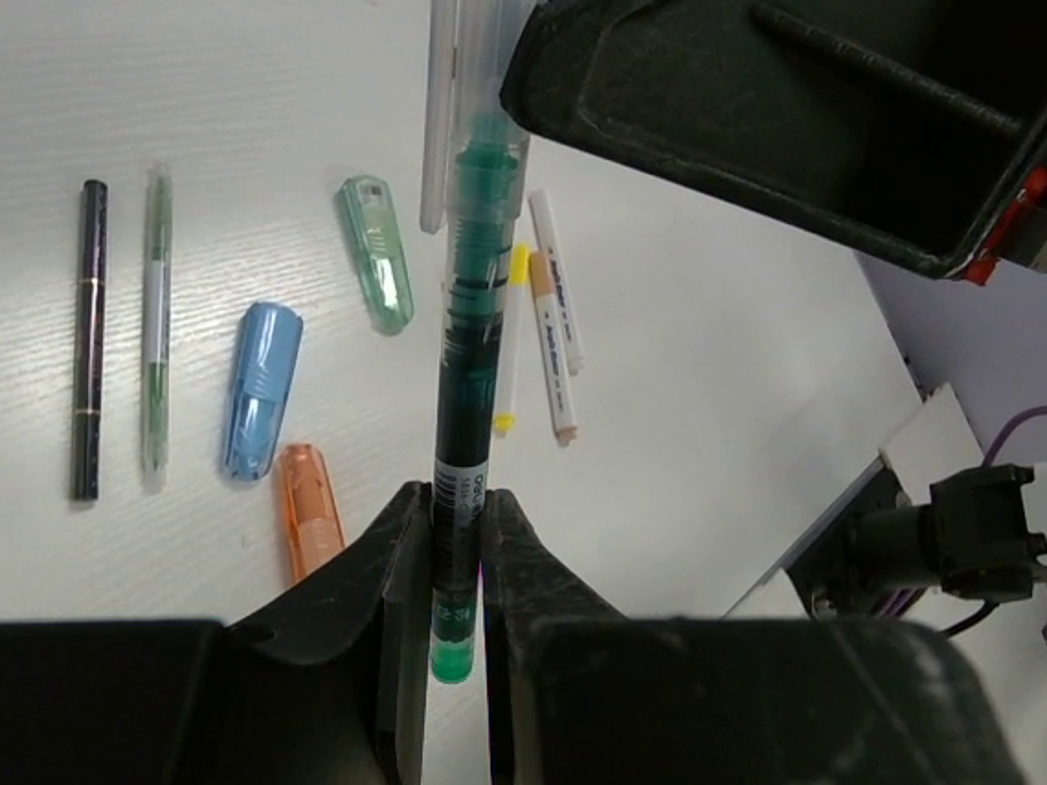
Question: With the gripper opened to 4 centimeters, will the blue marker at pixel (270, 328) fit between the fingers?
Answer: yes

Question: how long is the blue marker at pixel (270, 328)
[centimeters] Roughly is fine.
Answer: 8

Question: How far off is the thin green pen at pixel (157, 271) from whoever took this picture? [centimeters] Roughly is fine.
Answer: 32

